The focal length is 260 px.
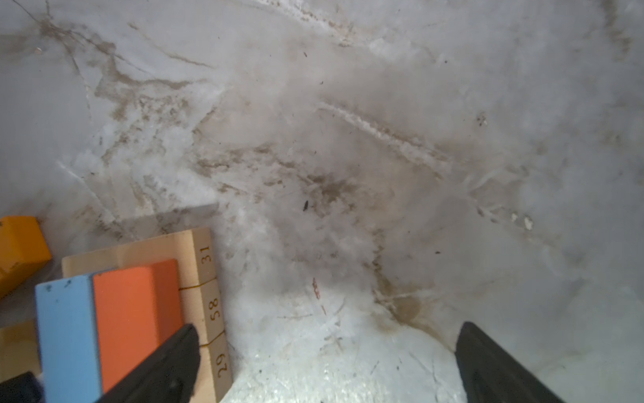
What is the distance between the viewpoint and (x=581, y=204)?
11.1 centimetres

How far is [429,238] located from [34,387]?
18.8 centimetres

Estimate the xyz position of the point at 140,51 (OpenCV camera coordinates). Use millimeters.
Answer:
(-104, -81, 151)

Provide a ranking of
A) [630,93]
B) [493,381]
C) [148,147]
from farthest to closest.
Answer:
[148,147], [630,93], [493,381]

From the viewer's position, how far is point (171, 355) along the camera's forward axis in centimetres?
8.2

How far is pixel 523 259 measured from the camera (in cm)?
11.5

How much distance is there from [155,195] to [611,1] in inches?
9.24

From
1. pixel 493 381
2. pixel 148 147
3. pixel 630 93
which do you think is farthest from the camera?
pixel 148 147

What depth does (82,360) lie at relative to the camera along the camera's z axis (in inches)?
4.73

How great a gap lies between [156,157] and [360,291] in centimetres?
12.7

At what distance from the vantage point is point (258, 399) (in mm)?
136

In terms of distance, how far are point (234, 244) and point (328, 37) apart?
4.31 inches

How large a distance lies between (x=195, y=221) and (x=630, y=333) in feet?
0.655

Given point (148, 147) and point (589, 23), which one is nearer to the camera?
point (589, 23)

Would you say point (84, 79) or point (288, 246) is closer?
point (288, 246)

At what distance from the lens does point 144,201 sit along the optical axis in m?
0.149

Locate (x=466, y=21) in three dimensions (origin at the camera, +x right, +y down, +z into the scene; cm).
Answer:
(6.8, -8.0, 11.9)

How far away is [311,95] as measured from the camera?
0.433 feet

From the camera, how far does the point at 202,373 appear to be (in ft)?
0.411

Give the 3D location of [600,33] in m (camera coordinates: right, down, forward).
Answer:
(0.122, -0.069, 0.109)

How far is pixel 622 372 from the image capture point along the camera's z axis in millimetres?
108

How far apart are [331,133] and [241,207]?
2.29 inches
